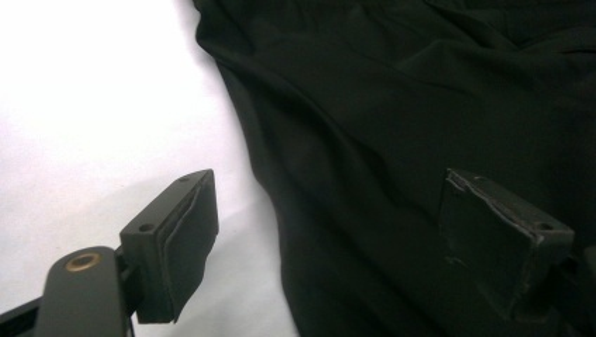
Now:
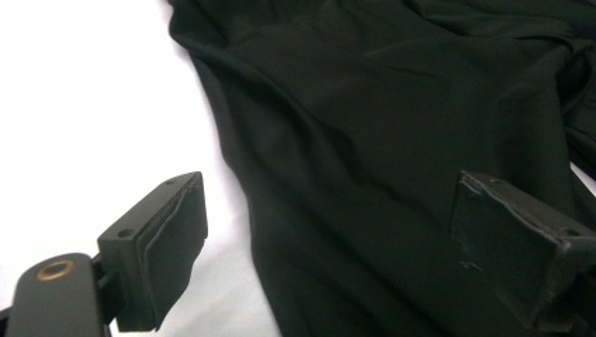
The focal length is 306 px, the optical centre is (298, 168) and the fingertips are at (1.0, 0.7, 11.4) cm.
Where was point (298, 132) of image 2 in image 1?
[329, 145]
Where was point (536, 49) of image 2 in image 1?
[582, 61]
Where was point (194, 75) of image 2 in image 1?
[220, 84]
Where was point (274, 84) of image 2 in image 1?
[304, 94]
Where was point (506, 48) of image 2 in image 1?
[547, 58]
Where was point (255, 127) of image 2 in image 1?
[284, 139]
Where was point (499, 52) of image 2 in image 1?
[539, 62]
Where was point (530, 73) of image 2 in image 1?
[577, 88]
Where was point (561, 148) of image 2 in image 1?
out of view
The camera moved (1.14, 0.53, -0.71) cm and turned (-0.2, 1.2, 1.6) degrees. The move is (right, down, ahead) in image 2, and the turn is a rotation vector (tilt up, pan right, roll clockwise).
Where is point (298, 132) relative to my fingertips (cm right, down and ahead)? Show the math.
Match in image 1: (329, 145)
Lens distortion: small
With the camera's turn undone = (329, 145) rotated by (0.2, -1.2, -1.6) degrees = (322, 143)
Disparity in x = 322 − 298 = 24 px
Pixels from centre = 322 − 298 = 24 px
Depth = (focal length × move right − pixels from centre × move ahead) ÷ disparity = (306 × 1.14 − 24 × (-0.71)) ÷ 24 = (348.84 − (-17.04)) ÷ 24 = 365.88 ÷ 24 = 15.2 cm
Right of the camera = (x − centre x) × depth ÷ focal length = (298 − 298) × 15.2 ÷ 306 = 0.0 cm
Down from the camera = (y − centre y) × depth ÷ focal length = (132 − 168) × 15.2 ÷ 306 = -1.8 cm
From the fingertips = (right, down, depth) − fingertips = (0.0, -1.8, 15.2) − (1.0, 0.7, 11.4) = (-1.0, -2.5, 3.8) cm
Between the fingers? no
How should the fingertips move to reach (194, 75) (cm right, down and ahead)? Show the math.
Match in image 1: (220, 84)
Lens distortion: small
With the camera's turn undone = (220, 84) rotated by (0.2, -1.2, -1.6) degrees = (211, 85)
Disparity in x = 211 − 194 = 17 px
Pixels from centre = 211 − 298 = -87 px
Depth = (focal length × move right − pixels from centre × move ahead) ÷ disparity = (306 × 1.14 − (-87) × (-0.71)) ÷ 17 = (348.84 − 61.77) ÷ 17 = 287.07 ÷ 17 = 16.9 cm
Right of the camera = (x − centre x) × depth ÷ focal length = (194 − 298) × 16.9 ÷ 306 = -5.7 cm
Down from the camera = (y − centre y) × depth ÷ focal length = (75 − 168) × 16.9 ÷ 306 = -5.1 cm
From the fingertips = (right, down, depth) − fingertips = (-5.7, -5.1, 16.9) − (1.0, 0.7, 11.4) = (-6.7, -5.8, 5.5) cm
Between the fingers? no
